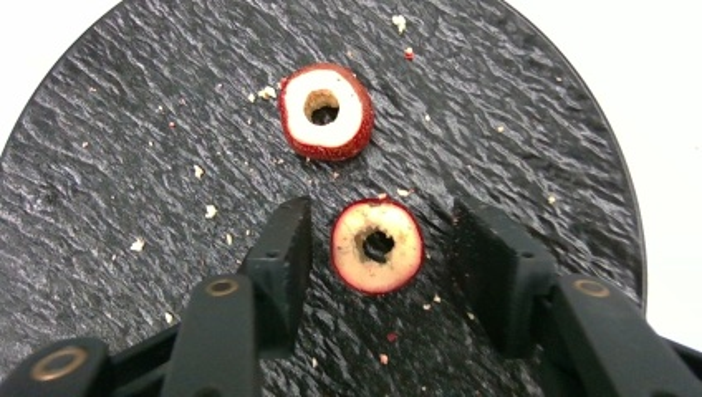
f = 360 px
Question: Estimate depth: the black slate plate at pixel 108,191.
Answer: Roughly 0.127 m.

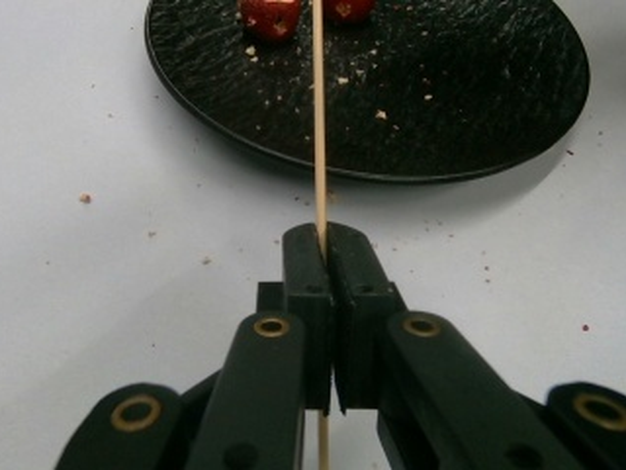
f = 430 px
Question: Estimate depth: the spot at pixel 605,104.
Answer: Roughly 0.226 m.

